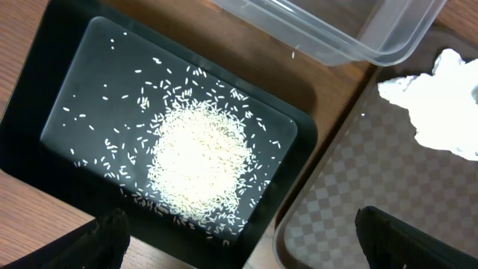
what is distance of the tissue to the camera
24.5 centimetres
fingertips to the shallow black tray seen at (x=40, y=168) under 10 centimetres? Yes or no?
No
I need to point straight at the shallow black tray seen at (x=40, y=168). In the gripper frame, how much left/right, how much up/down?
Left: 21.1 centimetres, then down: 7.2 centimetres
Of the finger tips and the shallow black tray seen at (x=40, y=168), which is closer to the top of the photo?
The shallow black tray seen at (x=40, y=168)
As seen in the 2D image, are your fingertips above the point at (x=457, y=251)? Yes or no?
Yes
